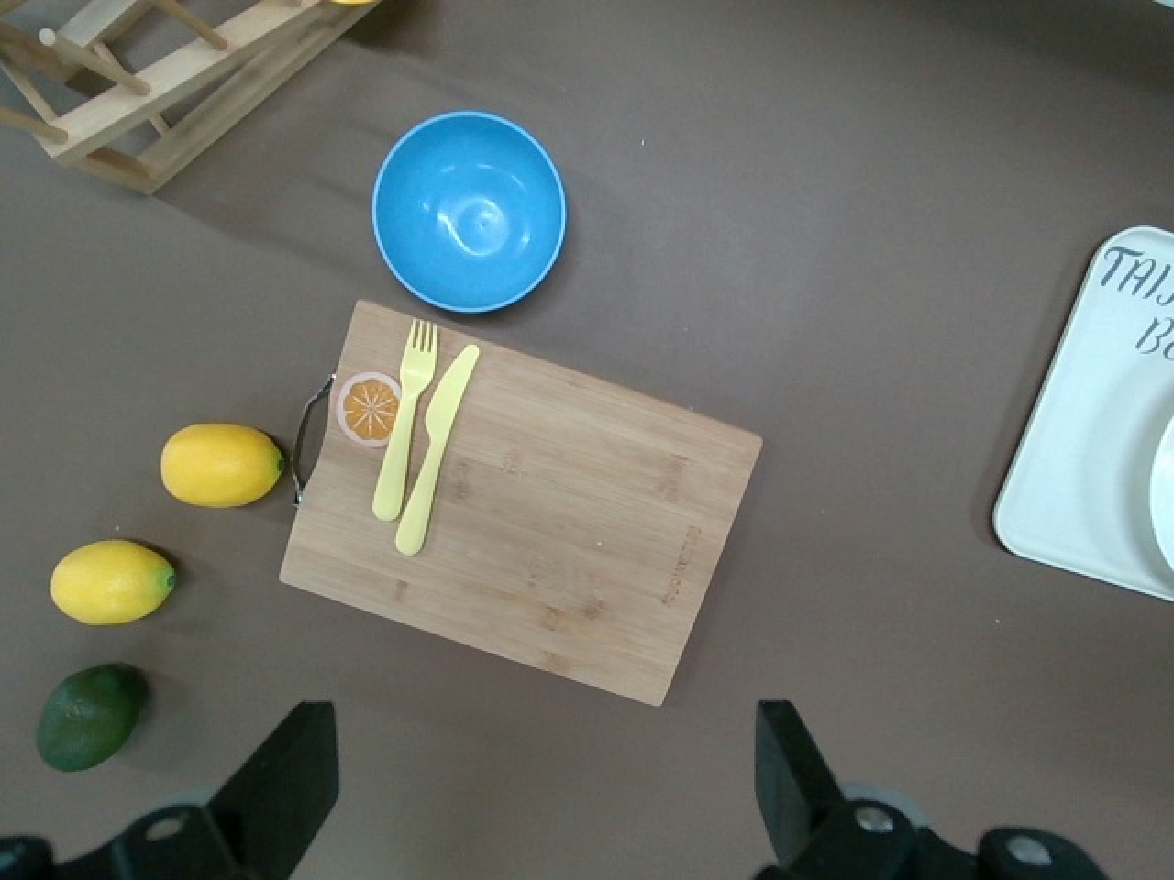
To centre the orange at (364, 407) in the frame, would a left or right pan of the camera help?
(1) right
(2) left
2
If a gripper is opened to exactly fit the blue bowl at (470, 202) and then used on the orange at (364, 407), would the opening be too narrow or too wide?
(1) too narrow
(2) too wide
2
